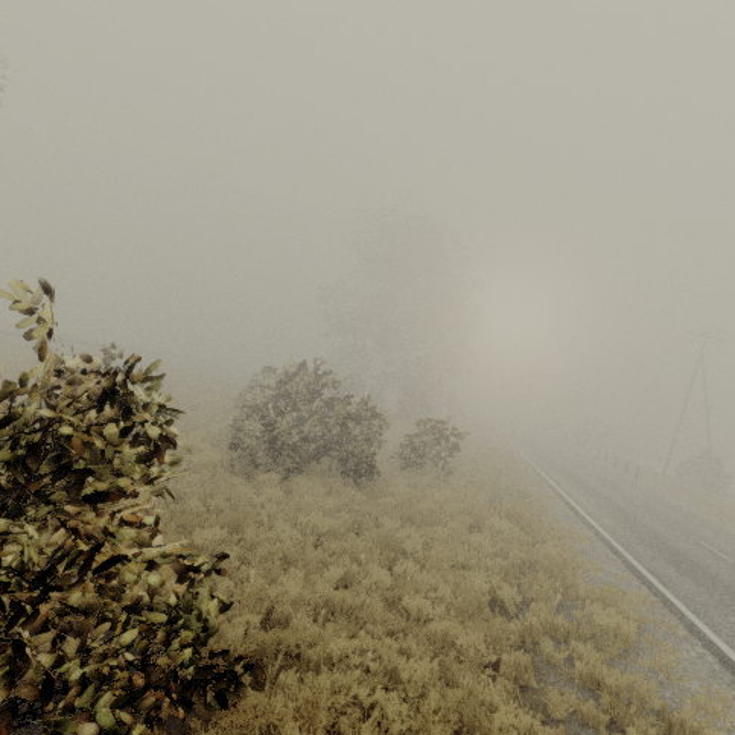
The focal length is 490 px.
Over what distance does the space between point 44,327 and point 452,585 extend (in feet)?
25.3

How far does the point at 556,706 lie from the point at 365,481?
9.88 meters

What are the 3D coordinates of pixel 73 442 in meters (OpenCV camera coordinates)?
(-1.90, 0.49, 3.16)

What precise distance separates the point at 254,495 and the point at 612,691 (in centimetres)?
770

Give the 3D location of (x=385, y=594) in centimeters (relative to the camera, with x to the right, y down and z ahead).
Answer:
(29, 363, 759)

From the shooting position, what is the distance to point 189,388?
2859cm

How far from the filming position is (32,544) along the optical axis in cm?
290

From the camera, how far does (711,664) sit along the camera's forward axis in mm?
7840

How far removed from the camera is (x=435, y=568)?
9367mm

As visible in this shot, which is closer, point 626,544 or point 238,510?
point 238,510

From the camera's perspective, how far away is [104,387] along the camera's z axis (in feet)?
10.5

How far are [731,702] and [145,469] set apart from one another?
8.55 m

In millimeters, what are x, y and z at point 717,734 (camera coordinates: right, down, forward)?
(4157, 4368, 5509)

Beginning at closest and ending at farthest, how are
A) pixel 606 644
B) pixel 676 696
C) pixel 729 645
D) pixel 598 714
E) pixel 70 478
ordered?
pixel 70 478 → pixel 598 714 → pixel 676 696 → pixel 606 644 → pixel 729 645

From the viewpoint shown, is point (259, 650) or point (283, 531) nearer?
point (259, 650)

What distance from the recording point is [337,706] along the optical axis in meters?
4.76

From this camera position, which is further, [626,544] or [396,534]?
[626,544]

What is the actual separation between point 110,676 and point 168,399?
214cm

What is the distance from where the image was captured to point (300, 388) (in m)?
16.6

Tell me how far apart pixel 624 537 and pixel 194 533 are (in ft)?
42.4

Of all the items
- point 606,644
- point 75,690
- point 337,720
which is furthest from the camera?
point 606,644
